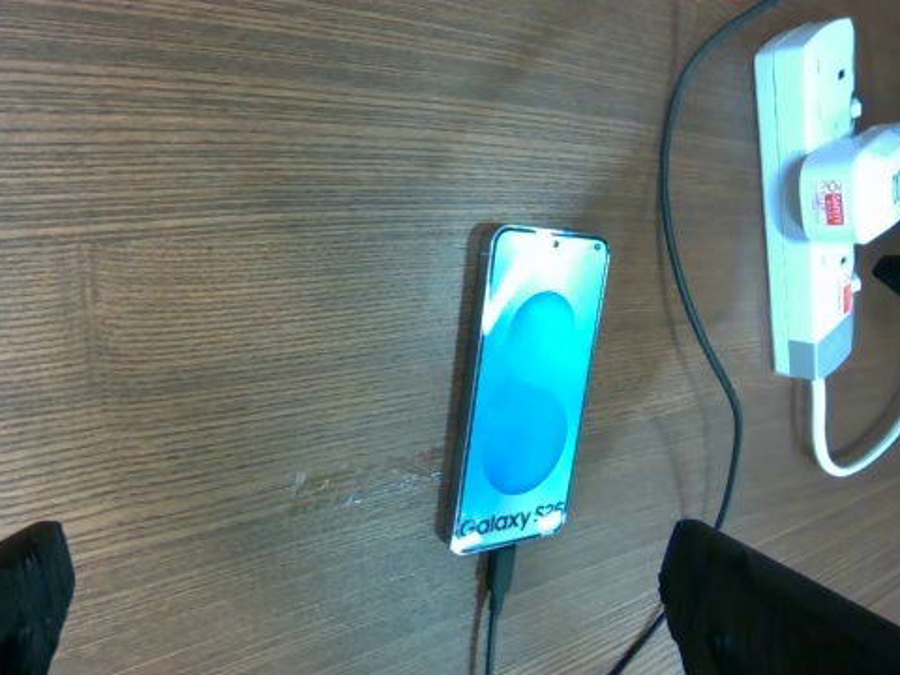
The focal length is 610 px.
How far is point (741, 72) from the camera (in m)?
0.32
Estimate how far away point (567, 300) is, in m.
0.27
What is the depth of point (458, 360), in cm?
25.8
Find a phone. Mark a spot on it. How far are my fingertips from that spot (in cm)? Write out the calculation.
Where the fingertips would meet: at (365, 554), depth ≈ 9.5 cm
Phone: at (539, 308), depth ≈ 26.4 cm
Ahead = object depth - fingertip depth = 26.4 - 9.5 = 16.9 cm
Right of the fingertips ≈ 7.4 cm
Down from the fingertips ≈ -4.7 cm
Distance = √(ahead² + right² + down²) = √(16.9² + 7.4² + (-4.7)²) = 19.0 cm
